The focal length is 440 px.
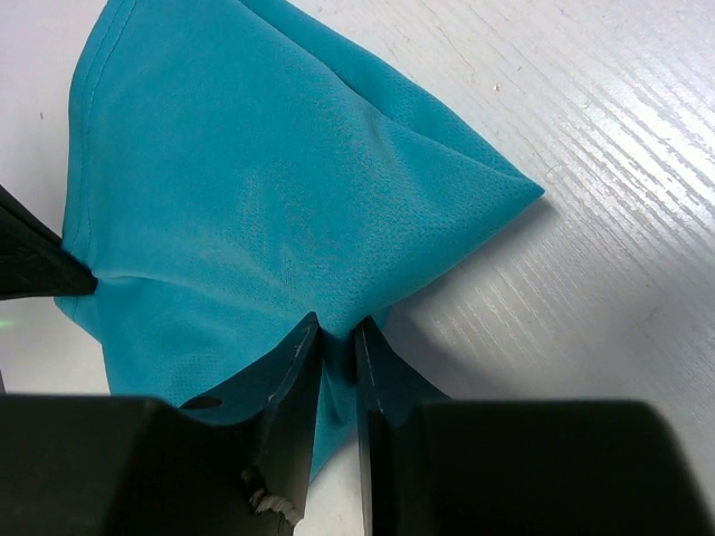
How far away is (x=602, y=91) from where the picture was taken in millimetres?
121

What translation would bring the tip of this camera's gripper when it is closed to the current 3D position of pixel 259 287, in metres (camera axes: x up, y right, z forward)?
(0.012, -0.030, 0.012)

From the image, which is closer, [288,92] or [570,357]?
[570,357]

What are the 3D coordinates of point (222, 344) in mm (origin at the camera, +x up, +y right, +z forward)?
(-28, -55, 177)

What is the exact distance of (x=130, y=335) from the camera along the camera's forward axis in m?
0.208

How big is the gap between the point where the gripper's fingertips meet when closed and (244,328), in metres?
0.044

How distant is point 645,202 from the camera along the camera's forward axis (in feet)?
0.378

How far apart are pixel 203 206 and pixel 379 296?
91 mm

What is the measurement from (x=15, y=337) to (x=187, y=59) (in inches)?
13.65

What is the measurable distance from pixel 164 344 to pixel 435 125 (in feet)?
0.482

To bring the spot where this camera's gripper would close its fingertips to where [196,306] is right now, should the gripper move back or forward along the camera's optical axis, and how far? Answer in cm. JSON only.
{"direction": "forward", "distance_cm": 3.6}

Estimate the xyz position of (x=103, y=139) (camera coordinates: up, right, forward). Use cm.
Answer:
(6.5, -12.2, 20.8)

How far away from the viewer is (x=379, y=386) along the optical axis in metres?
0.085

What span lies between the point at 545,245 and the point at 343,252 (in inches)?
2.38

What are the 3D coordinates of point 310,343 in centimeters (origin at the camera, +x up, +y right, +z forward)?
(-1.8, -1.2, 11.3)

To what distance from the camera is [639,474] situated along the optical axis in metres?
0.030

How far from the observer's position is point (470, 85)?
14.3 cm

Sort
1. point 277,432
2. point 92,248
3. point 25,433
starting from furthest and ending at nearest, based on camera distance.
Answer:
point 92,248 > point 277,432 > point 25,433

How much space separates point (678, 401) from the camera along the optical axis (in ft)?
0.365

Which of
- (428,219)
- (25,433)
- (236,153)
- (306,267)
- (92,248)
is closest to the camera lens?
(25,433)

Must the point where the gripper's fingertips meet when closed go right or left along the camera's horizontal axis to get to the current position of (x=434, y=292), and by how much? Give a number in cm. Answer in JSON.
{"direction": "right", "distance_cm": 3.3}

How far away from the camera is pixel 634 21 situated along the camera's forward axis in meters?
0.116

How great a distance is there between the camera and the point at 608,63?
120 millimetres

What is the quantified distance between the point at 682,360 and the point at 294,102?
140 mm

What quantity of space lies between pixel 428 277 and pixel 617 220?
0.176ft

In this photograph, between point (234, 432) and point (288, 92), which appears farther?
point (288, 92)

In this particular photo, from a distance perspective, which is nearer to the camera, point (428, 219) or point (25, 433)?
point (25, 433)
